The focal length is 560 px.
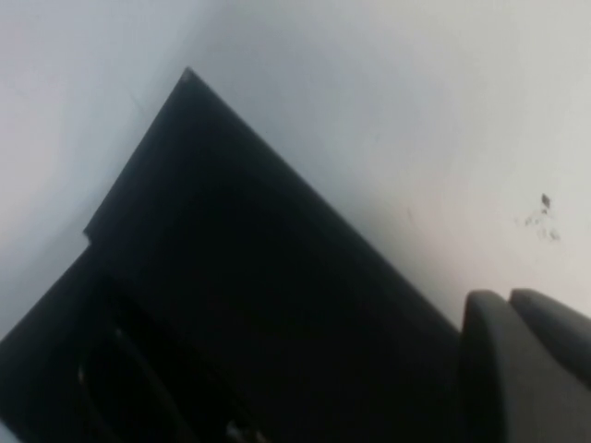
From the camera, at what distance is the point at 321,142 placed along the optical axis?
0.21 meters

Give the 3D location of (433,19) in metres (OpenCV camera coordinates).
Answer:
(0.050, -0.076, 0.201)

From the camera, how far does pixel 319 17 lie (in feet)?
0.68

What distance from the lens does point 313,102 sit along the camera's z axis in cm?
20.9

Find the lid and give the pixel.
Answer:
[259,305]

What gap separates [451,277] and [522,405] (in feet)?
0.40

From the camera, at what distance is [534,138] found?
7.60 inches

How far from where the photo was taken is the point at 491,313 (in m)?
0.10

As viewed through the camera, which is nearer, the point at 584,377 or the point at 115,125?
the point at 584,377

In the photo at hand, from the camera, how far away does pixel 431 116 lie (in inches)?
7.85

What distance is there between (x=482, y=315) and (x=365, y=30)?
5.26 inches

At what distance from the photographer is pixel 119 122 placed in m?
0.22

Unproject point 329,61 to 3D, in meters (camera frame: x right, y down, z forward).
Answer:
(0.013, -0.064, 0.207)

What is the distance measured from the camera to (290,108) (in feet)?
0.69

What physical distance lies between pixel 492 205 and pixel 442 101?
0.04m

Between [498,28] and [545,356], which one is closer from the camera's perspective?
[545,356]

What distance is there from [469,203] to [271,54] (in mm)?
92
